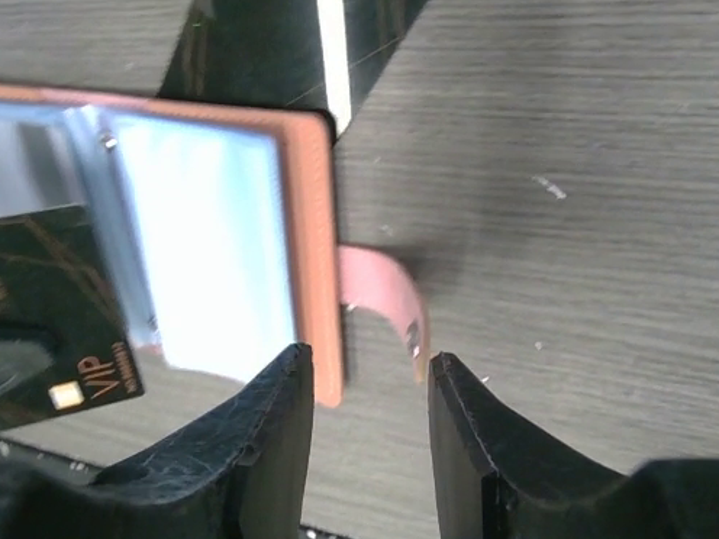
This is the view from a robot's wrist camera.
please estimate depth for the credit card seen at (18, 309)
It's roughly 20.4 cm from the lens.
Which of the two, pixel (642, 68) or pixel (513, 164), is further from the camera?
Pixel (513, 164) is more distant.
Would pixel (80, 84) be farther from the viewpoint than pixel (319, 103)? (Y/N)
Y.
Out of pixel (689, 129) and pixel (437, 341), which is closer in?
Pixel (689, 129) is closer to the camera.
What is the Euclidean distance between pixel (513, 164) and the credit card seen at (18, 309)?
approx 16.0 cm
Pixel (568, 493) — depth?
Depth: 6.7 cm.
